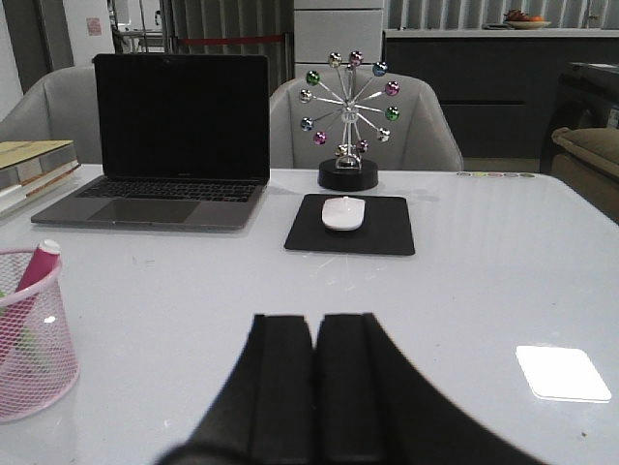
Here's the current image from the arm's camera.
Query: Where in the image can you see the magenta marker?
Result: (39,264)
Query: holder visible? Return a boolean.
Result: True
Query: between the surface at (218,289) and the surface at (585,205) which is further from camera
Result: The surface at (585,205).
